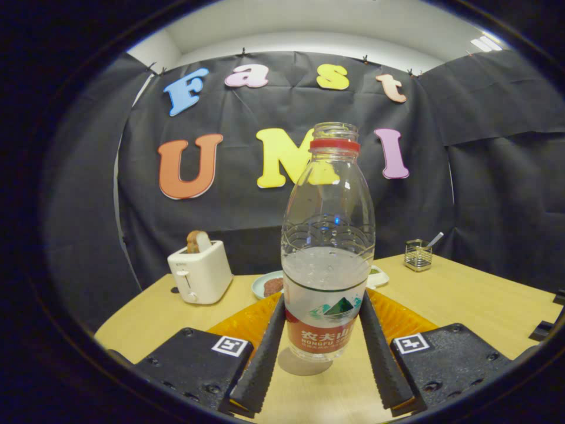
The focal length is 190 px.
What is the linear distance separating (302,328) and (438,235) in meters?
0.592

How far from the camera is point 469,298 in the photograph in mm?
260

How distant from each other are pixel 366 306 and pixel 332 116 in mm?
932

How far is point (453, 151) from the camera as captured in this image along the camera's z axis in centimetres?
77.3

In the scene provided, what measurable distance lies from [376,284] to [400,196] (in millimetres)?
557

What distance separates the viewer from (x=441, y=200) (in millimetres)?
809

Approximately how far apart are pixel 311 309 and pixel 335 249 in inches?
1.81

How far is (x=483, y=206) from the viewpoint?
607mm

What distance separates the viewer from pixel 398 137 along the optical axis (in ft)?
2.624

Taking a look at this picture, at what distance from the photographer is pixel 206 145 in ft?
2.378

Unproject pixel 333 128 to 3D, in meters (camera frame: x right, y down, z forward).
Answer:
(0.026, -0.053, 0.095)

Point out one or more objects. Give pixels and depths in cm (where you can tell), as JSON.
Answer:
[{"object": "clear plastic bottle", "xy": [327, 235]}, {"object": "wooden table", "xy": [468, 300], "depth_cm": 25.6}, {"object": "wire holder", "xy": [418, 255]}, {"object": "small white dish", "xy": [378, 276], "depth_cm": 49.9}, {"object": "orange ribbed coaster", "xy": [405, 321], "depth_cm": 7.4}, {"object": "white toaster", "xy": [200, 272], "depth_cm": 42.5}]

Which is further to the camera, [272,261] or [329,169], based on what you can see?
[272,261]

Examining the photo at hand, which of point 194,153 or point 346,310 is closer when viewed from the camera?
point 346,310

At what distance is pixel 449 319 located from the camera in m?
0.227

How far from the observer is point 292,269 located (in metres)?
0.102

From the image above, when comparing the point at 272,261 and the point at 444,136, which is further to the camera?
the point at 444,136

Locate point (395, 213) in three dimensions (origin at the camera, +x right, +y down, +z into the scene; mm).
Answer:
(517, 4, 785)
